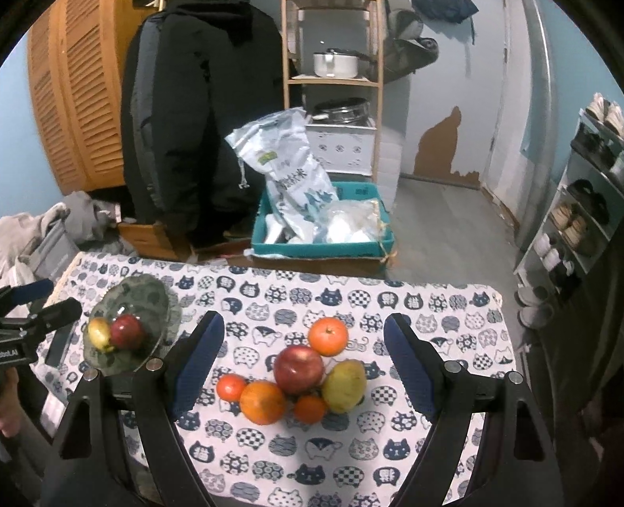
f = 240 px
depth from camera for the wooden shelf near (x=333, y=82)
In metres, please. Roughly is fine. 0.61 metres
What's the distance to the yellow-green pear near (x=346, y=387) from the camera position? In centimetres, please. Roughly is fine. 28 centimetres
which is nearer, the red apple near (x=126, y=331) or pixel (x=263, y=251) the red apple near (x=126, y=331)
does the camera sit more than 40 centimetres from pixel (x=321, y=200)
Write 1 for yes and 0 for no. 1
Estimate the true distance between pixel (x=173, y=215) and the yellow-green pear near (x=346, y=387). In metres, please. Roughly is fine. 0.64 metres
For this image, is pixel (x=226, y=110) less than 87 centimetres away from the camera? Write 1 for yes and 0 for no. 1
